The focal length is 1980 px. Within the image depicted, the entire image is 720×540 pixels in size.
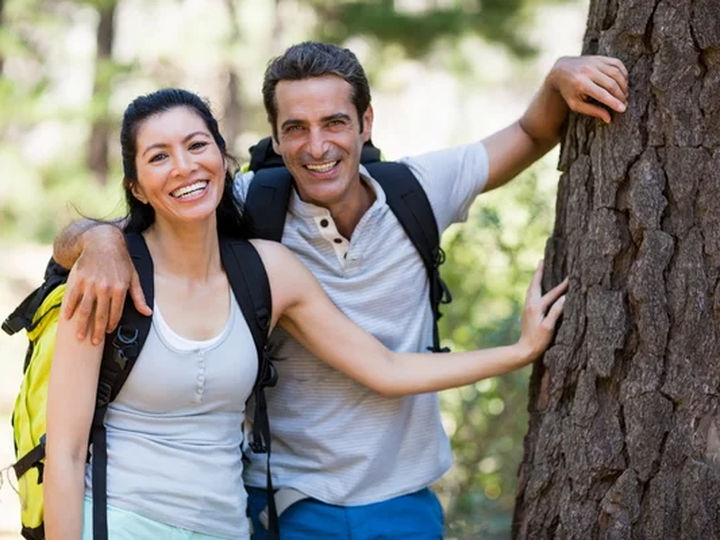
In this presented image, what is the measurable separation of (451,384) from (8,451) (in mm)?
7702

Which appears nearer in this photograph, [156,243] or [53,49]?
[156,243]

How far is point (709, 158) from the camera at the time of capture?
16.9ft

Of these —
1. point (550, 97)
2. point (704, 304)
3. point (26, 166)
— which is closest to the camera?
point (704, 304)

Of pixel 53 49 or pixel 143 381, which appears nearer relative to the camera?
pixel 143 381

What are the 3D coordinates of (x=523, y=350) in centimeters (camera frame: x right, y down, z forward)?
(49, 24, 593)

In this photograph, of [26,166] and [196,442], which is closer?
[196,442]

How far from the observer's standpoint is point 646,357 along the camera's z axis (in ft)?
17.3

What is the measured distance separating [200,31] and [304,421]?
20655mm

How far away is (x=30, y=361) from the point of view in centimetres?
588

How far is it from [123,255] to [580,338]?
1.31 m

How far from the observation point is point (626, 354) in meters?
5.38

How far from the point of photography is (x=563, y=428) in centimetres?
566

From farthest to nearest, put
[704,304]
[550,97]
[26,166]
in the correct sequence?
[26,166] → [550,97] → [704,304]

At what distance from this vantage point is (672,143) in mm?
5265

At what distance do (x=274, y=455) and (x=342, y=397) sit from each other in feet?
1.04

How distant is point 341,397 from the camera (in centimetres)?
639

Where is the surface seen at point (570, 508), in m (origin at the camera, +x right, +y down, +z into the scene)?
(0.59, 0.67, 5.59)

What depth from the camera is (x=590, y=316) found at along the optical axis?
552 cm

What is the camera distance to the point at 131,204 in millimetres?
5957

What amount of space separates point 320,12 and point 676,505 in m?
25.1

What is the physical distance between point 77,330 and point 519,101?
4888 centimetres

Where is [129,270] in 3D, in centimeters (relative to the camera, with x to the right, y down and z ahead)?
(-64, 0, 546)
